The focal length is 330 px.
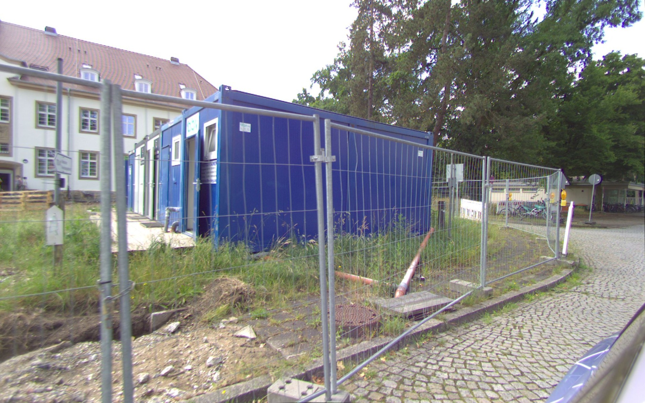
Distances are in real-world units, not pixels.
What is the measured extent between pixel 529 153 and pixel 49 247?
110 ft

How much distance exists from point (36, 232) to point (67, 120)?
29459 mm

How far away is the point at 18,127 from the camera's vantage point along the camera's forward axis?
27315 mm

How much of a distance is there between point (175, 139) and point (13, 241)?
367 cm

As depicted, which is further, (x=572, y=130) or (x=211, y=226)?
(x=572, y=130)

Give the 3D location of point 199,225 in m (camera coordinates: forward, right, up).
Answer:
(5.97, -2.14, -0.48)

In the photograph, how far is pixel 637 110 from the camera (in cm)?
3794

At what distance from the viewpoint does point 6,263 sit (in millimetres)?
4958

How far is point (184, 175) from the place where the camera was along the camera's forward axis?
7.46m

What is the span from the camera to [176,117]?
8.09 m

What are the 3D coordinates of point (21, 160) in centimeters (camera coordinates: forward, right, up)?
(2748, -2443, 298)

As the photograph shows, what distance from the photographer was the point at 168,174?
859 centimetres

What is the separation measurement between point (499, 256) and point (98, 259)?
787cm

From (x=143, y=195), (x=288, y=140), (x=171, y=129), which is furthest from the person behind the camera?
(x=143, y=195)

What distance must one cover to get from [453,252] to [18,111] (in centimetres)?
3497

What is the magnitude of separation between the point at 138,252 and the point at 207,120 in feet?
8.23

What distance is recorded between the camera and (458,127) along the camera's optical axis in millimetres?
28179

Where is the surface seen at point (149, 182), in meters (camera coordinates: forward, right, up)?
(9.81, -4.96, 0.44)

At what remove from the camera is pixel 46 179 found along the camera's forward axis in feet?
93.3

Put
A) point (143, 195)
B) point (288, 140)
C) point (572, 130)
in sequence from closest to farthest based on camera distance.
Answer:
point (288, 140) < point (143, 195) < point (572, 130)

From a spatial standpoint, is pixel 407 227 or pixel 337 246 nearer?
pixel 337 246

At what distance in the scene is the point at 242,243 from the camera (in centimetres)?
590
